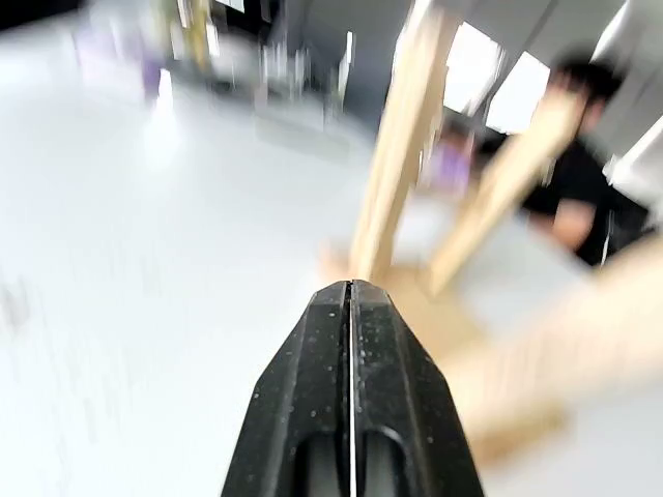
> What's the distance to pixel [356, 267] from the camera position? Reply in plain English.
Looks like 30.6 cm.
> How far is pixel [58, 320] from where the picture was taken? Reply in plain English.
I'd estimate 17.7 cm.
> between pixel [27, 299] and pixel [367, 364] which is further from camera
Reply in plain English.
The farther one is pixel [27, 299].
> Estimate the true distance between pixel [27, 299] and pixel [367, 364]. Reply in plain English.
My estimate is 22.0 cm.
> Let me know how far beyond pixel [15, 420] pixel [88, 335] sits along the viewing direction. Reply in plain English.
Just about 4.2 cm.
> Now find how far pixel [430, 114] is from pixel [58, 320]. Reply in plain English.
They're about 25.8 cm apart.
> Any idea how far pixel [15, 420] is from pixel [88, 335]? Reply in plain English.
Roughly 5.1 cm in a straight line.
